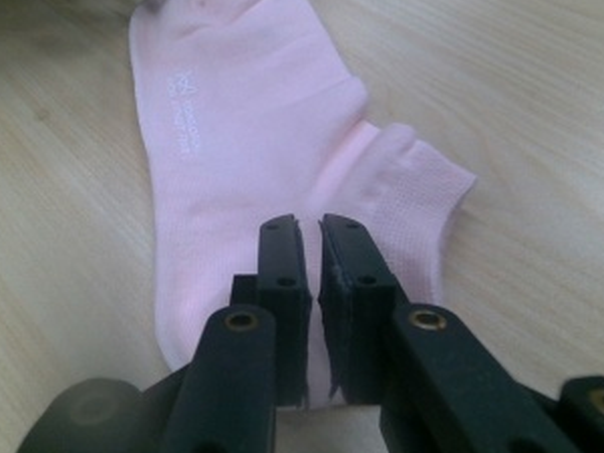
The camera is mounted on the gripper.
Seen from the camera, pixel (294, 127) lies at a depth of 13 centimetres.
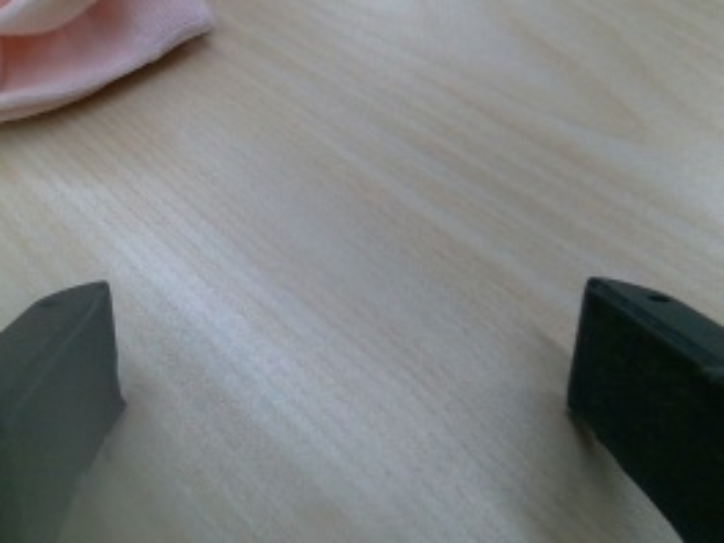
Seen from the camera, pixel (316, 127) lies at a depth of 13 centimetres.
